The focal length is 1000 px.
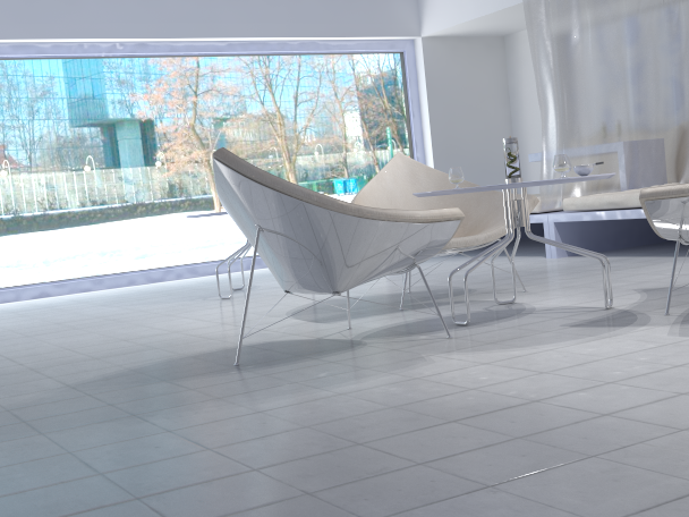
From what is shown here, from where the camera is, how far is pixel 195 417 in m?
2.69

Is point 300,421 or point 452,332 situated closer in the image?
point 300,421

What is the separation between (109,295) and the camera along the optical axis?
7.58 metres

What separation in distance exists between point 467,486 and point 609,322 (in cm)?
195

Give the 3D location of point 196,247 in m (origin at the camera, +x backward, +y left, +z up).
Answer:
(-10.38, 1.52, 0.11)

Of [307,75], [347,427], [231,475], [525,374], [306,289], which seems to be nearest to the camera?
[231,475]

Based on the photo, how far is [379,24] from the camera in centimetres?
936

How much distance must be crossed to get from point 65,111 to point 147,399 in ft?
23.8

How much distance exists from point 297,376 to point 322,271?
1.60ft

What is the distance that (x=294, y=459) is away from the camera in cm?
214

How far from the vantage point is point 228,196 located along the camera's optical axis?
3.61 m

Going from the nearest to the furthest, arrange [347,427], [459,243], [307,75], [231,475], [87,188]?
1. [231,475]
2. [347,427]
3. [459,243]
4. [87,188]
5. [307,75]

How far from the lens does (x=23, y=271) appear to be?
31.4 feet

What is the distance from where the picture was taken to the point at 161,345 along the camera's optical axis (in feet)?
14.1

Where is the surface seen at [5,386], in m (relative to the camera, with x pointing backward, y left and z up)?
(-3.61, 1.20, -0.45)

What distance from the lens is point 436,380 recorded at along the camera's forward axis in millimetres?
2852

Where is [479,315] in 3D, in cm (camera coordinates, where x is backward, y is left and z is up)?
(-417, -56, -24)

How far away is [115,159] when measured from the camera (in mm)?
9976

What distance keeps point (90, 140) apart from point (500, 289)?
19.4 feet

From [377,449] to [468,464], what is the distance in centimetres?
26

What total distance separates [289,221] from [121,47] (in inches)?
213

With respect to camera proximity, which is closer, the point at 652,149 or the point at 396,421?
the point at 396,421

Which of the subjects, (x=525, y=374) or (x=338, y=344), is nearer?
(x=525, y=374)
